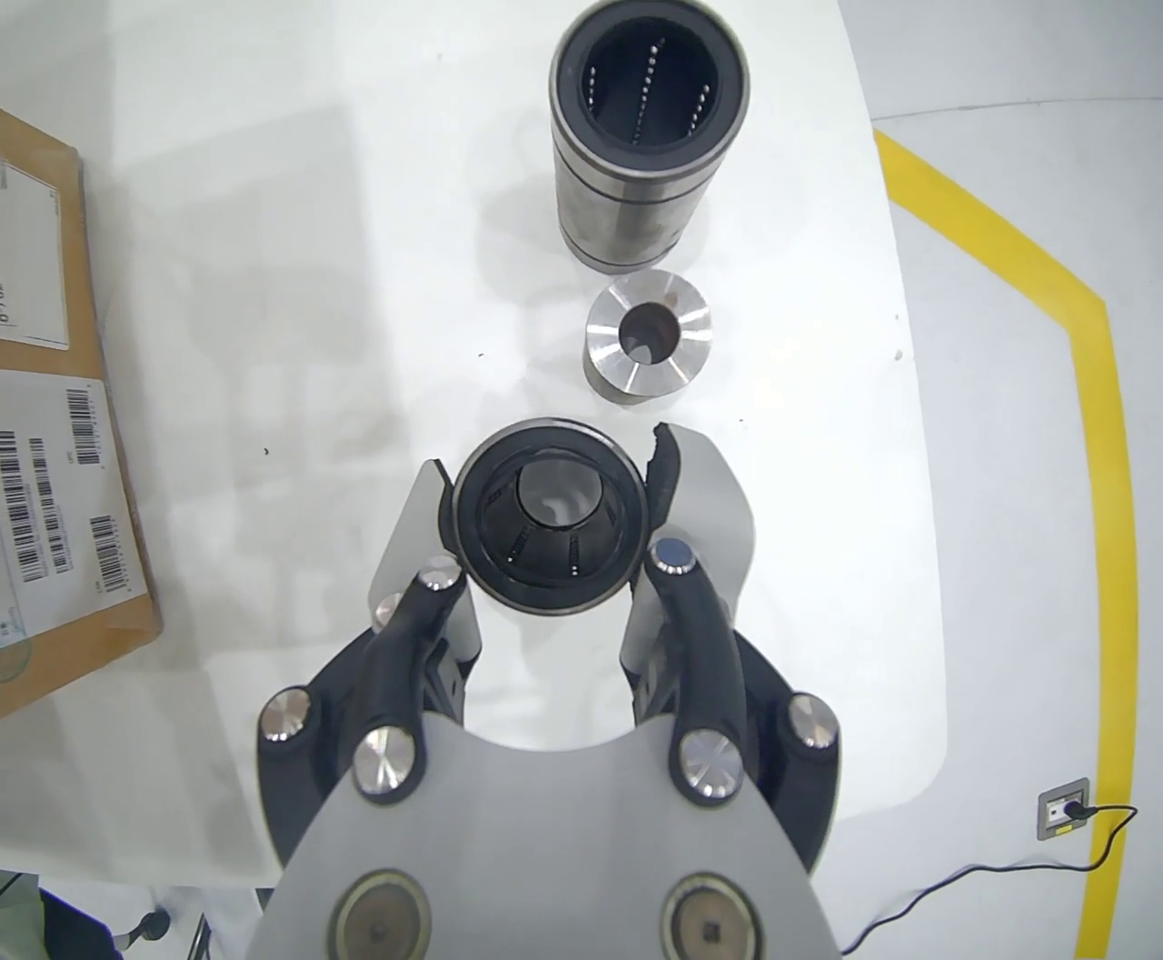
Q1. how wide would u say the small steel bushing at (647, 338) is
[A] 1.5in
[B] 0.9in
A1. A

Q2. Find the distance between the small steel bushing at (647, 338) and the camera.
[A] 3.0in
[B] 5.3in
A2. B

